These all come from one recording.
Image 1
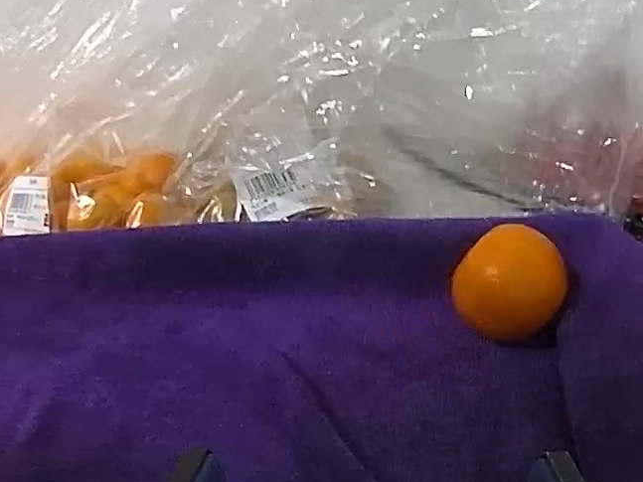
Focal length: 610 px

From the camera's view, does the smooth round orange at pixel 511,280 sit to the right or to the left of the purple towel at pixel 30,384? right
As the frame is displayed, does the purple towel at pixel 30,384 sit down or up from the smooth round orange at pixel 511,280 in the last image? down
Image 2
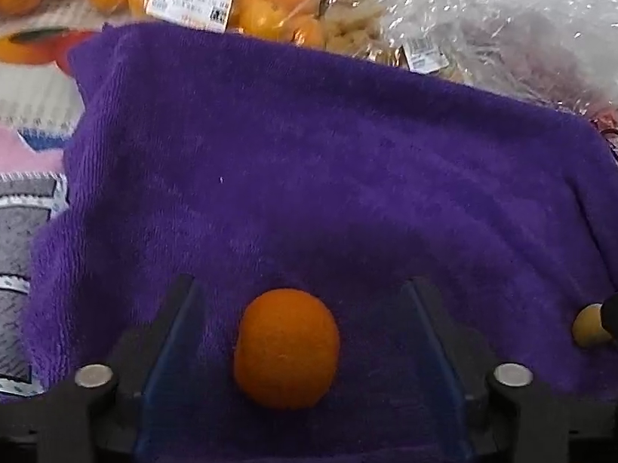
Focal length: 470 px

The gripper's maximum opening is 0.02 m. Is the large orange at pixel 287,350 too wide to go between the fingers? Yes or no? Yes.
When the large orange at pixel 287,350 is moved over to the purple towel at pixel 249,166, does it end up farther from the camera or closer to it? farther
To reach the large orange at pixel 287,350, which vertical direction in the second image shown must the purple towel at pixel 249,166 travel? down
